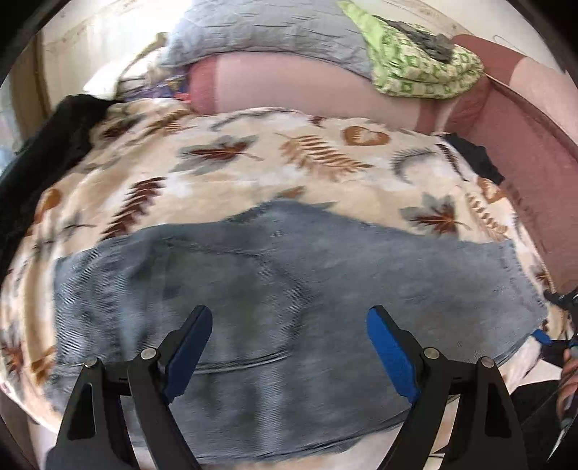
(1) Which is at less depth: the spot at pixel (336,338) or the spot at pixel (204,404)? Answer in a sentence.
Solution: I'd say the spot at pixel (204,404).
(2) Which is at less depth: the spot at pixel (238,370) or the spot at pixel (464,238)? Answer in a sentence.
Solution: I'd say the spot at pixel (238,370).
(3) Which is at less depth: the spot at pixel (452,347) or the spot at pixel (254,206)? Answer in a sentence.
Solution: I'd say the spot at pixel (452,347).
(4) Is it more than 10 cm from the camera to the spot at pixel (362,182)? Return a boolean.
Solution: True
